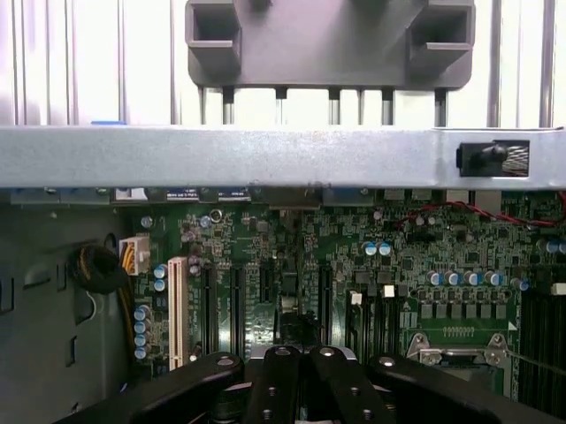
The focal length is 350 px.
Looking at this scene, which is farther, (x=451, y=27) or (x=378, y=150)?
(x=451, y=27)

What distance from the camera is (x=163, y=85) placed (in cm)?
26.0

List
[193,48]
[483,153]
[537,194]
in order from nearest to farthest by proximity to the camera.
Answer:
[483,153] → [193,48] → [537,194]

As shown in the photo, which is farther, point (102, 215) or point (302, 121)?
point (302, 121)

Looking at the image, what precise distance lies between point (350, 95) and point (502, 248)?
0.508 feet

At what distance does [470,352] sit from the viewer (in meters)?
0.240

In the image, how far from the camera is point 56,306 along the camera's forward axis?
0.176m

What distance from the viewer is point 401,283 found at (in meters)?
0.244

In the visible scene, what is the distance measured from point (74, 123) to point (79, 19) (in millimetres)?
77

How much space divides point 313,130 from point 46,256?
15.1 centimetres

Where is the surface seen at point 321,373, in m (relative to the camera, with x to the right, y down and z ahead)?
(0.011, 0.043, 0.095)

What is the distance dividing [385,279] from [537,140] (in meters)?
0.160

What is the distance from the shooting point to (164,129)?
0.093m

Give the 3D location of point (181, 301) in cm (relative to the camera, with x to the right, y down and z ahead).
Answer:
(-6.9, 5.9, 23.7)

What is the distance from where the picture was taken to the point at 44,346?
0.553ft

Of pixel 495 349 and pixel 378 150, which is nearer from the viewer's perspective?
pixel 378 150

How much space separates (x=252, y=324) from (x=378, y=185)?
18.2 cm

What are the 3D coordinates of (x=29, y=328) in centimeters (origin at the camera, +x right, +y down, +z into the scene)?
(-11.6, 5.2, 15.8)

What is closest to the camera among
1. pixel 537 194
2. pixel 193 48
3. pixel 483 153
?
pixel 483 153

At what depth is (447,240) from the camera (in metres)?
0.243

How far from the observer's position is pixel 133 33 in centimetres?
25.8

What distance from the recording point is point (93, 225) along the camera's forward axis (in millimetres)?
208
